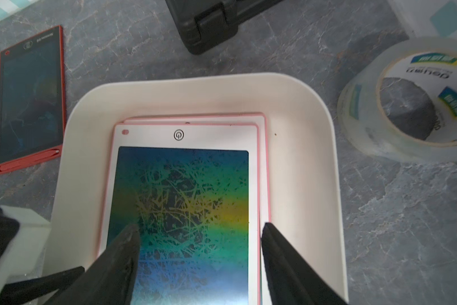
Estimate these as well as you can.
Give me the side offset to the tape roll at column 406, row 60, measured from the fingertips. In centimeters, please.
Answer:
Right 19.1 centimeters.
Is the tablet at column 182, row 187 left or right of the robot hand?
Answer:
Left.
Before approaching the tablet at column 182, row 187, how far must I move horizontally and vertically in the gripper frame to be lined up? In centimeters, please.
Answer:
Left 2.5 centimeters / down 6.9 centimeters.
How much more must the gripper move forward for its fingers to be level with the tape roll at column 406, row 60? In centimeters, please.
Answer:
About 12.6 centimeters.
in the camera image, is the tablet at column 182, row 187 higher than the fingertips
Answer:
Yes.
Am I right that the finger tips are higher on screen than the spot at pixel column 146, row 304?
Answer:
Yes.
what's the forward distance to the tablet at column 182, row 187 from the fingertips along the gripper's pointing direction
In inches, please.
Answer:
About 4.4 inches.
